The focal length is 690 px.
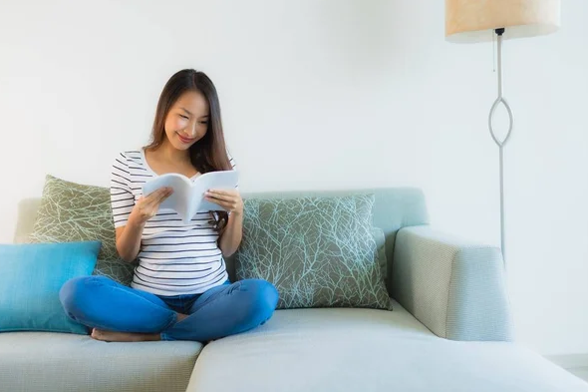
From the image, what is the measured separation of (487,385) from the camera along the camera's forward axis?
150cm

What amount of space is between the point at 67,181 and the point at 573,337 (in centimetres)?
217

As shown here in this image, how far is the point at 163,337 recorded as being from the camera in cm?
201

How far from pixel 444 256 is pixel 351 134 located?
0.94 meters

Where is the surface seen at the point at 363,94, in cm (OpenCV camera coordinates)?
(28, -41, 282)

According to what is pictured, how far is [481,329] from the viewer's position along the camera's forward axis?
6.34 feet

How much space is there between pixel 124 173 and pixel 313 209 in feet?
2.12

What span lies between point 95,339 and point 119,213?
16.1 inches

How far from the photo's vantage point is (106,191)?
2422mm

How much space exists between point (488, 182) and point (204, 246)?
51.9 inches

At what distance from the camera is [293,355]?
174 centimetres

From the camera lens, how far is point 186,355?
1.88m

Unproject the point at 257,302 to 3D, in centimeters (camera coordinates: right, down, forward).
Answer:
(-10, 30, 197)

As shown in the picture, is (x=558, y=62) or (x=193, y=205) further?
(x=558, y=62)

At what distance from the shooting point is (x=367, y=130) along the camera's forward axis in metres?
2.83

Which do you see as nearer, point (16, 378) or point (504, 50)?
point (16, 378)

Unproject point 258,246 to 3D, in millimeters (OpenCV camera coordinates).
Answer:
(-120, 172, 2351)

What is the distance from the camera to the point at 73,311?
6.43 feet

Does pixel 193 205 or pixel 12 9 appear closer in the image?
pixel 193 205

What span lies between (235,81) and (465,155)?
1.00 metres

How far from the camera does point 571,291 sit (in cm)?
296
